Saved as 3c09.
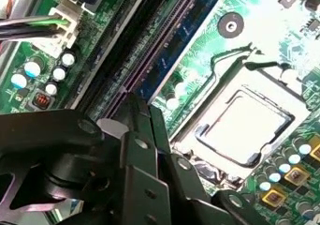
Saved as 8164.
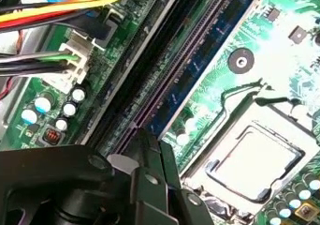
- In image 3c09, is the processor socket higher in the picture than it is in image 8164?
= yes
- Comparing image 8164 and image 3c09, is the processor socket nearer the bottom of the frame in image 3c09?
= no
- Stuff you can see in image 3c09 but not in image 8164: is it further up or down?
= down
